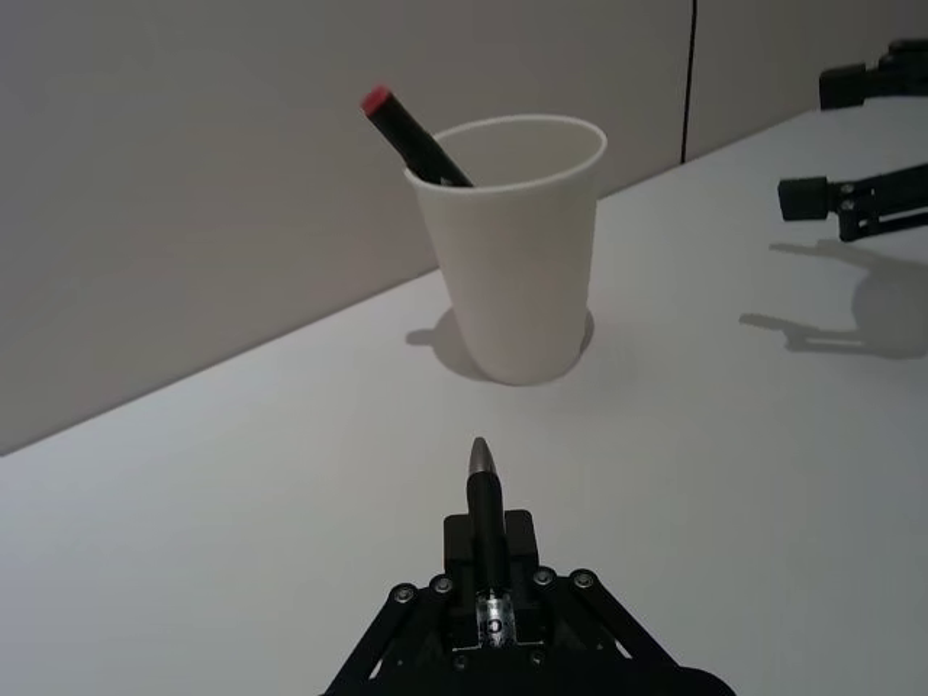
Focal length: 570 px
The white paper cup @ x=514, y=235 has a width of 7 cm.
At its longest, the white paper cup @ x=514, y=235 measures roughly 12 cm.
The 3D distance between the pen @ x=424, y=155 and the white paper cup @ x=514, y=235 comes to 5 cm.
